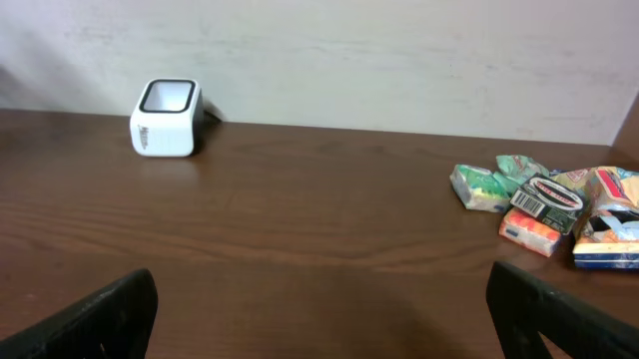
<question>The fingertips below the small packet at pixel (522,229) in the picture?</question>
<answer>Yes.</answer>
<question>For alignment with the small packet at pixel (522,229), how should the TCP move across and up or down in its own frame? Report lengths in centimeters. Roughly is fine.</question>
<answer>Right 23 centimetres and down 13 centimetres.</answer>
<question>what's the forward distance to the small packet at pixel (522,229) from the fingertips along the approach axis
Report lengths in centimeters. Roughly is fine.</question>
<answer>23 centimetres.</answer>
